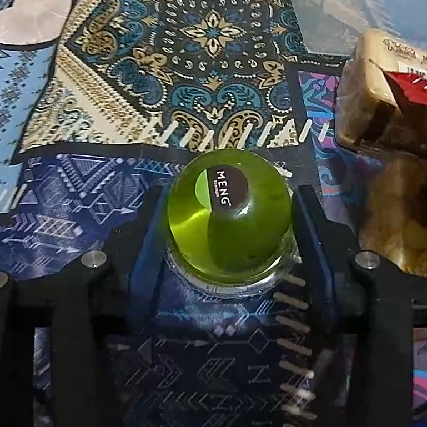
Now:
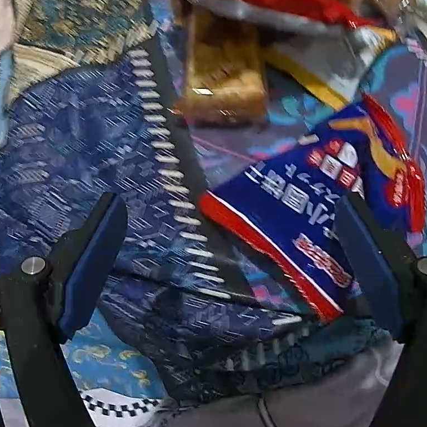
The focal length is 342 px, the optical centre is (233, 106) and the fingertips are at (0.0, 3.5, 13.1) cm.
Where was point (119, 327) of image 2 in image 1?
out of view
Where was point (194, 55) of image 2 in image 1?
[400, 237]
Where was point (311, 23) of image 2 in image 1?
out of view
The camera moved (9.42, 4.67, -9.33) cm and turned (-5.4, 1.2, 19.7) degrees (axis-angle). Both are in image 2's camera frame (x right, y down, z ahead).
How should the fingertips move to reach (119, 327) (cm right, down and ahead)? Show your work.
In image 1: out of view, so can't triangulate
Depth by eye ≈ 14.8 cm
Right of the camera ≈ -6.1 cm
Down from the camera ≈ 11.8 cm
From the fingertips = (right, down, depth) − fingertips = (-6.1, 11.8, 14.8) − (0.0, 3.5, 13.1) = (-6.1, 8.3, 1.7) cm
If I closed now, would that point be between the fingertips? no
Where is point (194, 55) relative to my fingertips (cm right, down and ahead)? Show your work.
In image 1: (400, 237)
Lens distortion: too large to triangulate
Depth by eye ≈ 20.4 cm
Right of the camera = (x − centre x) × depth ÷ focal length = (194 − 233) × 20.4 ÷ 342 = -2.3 cm
Down from the camera = (y − centre y) × depth ÷ focal length = (55 − 106) × 20.4 ÷ 342 = -3.0 cm
From the fingertips = (right, down, depth) − fingertips = (-2.3, -3.0, 20.4) − (0.0, 3.5, 13.1) = (-2.3, -6.5, 7.3) cm
If I closed now, would that point be between the fingertips? no
